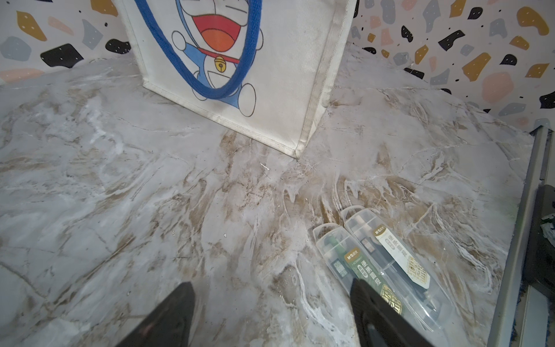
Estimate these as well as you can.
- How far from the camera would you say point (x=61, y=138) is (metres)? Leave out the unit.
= 0.279
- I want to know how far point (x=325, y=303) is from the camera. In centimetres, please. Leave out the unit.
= 20.2
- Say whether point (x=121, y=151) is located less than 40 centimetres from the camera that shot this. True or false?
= true
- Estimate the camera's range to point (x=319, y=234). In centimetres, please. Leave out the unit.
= 24.2
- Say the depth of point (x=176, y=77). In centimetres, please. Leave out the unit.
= 30.5
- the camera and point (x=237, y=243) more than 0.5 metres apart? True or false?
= false
